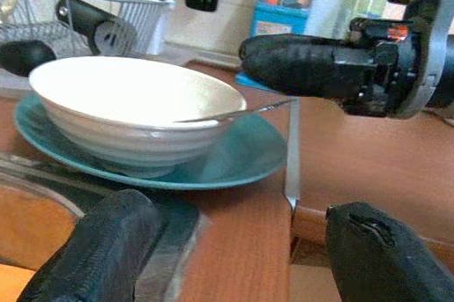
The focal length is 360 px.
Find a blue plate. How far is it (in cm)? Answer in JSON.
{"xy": [250, 151], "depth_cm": 34.3}
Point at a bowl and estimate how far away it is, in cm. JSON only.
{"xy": [119, 106], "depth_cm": 33.7}
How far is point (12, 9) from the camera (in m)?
0.491
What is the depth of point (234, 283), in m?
0.217
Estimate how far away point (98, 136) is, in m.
0.224
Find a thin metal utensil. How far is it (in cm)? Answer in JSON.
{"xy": [239, 113], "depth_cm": 25.5}
